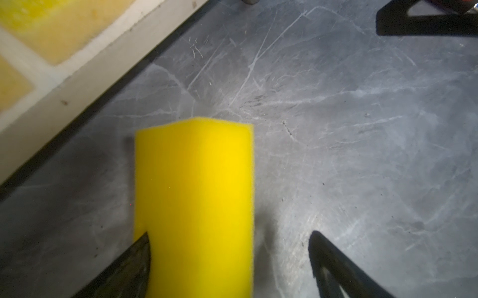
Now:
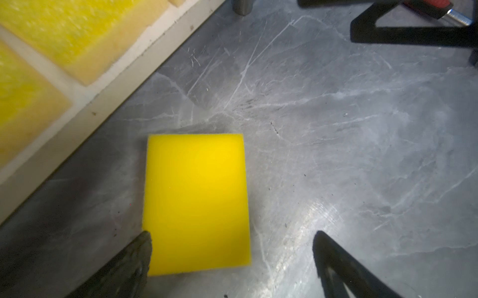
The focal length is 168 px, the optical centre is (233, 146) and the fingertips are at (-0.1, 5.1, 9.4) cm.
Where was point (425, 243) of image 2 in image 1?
[465, 267]
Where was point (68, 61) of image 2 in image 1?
[21, 24]
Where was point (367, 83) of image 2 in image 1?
[390, 81]
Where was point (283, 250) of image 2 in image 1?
[300, 275]
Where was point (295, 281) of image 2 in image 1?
out of view
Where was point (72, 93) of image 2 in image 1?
[34, 74]
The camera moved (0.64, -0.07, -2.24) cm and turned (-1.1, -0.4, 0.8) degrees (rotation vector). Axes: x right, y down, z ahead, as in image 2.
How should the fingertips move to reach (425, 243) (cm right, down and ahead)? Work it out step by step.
Match in image 1: (465, 267)
Lens distortion: small
Corrected for the turn = (465, 267) rotated by (1.1, 0.4, -0.8) degrees = (467, 260)
Disparity in x = 467 - 425 = 42 px
Pixels from centre = 467 - 233 = 234 px
Depth = (focal length * move right - pixels from centre * move ahead) / disparity = (168 * 0.64 - 234 * (-2.24)) / 42 = (107.52 - (-524.16)) / 42 = 631.68 / 42 = 15.0 cm
Right of the camera: about 17.2 cm
Down from the camera: about 8.2 cm
From the fingertips = (right, down, depth) - fingertips = (17.2, 8.2, 15.0) - (-0.1, 5.1, 9.4) = (17.3, 3.1, 5.6) cm
Would the fingertips close on that exact spot? no
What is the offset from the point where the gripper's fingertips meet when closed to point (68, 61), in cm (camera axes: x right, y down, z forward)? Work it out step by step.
Match in image 1: (21, 24)
Lens distortion: small
Corrected for the turn = (21, 24) rotated by (1.1, 0.4, -0.8) degrees = (19, 23)
Disparity in x = 19 - 68 = -49 px
Pixels from centre = 19 - 233 = -214 px
Depth = (focal length * move right - pixels from centre * move ahead) / disparity = (168 * 0.64 - (-214) * (-2.24)) / (-49) = (107.52 - 479.36) / (-49) = -371.84 / (-49) = 7.6 cm
Right of the camera: about -7.5 cm
Down from the camera: about -3.6 cm
From the fingertips = (right, down, depth) - fingertips = (-7.5, -3.6, 7.6) - (-0.1, 5.1, 9.4) = (-7.4, -8.7, -1.8) cm
Would the fingertips close on that exact spot? no
